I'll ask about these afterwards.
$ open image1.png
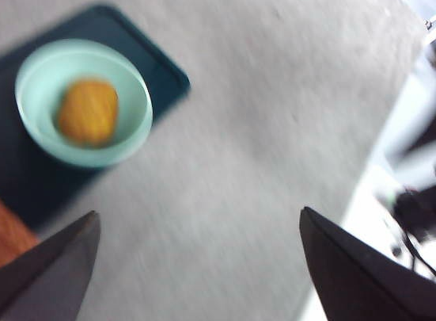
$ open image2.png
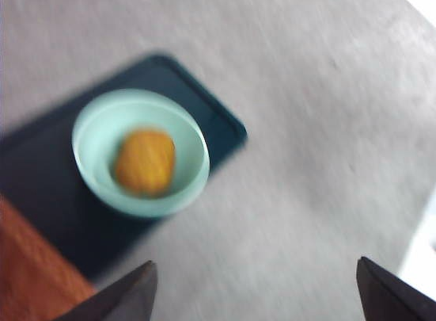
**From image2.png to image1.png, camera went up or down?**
down

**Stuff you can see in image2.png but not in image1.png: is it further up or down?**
up

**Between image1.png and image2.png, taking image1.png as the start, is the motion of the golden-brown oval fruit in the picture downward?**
yes

